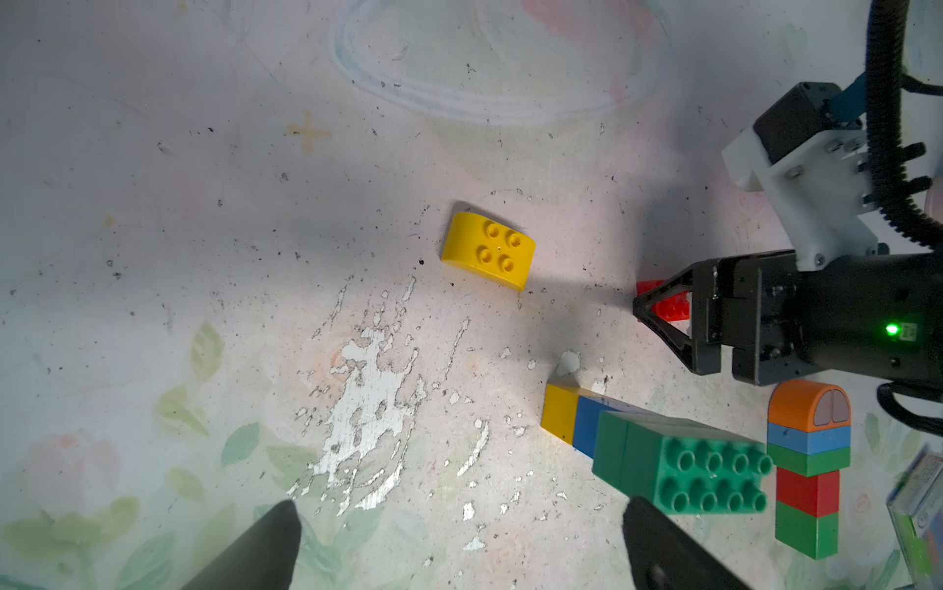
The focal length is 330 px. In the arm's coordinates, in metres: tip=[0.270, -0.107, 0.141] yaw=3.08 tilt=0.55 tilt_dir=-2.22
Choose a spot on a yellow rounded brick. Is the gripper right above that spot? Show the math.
Yellow rounded brick: pixel (488, 250)
Going straight down, the gripper lands at: (398, 394)
Error right in the image ≈ 0.055 m
Error up in the image ≈ 0.088 m
Image right, in the arm's axes = (cos(yaw), sin(yaw)) = (cos(3.08), sin(3.08)) = (-0.998, 0.062)
Image up, in the arm's axes = (-sin(yaw), cos(yaw)) = (-0.062, -0.998)
Move = error right × image right + error up × image up = 0.055 × (-0.998, 0.062) + 0.088 × (-0.062, -0.998) = (-0.060, -0.084) m
Goal = tip + move = (0.270, -0.107) + (-0.060, -0.084) = (0.210, -0.191) m
Distance to move = √((-0.060)² + (-0.084)²) = 0.103 m
Lined up (within 0.02 m)? 0.103 ≥ 0.02, so no
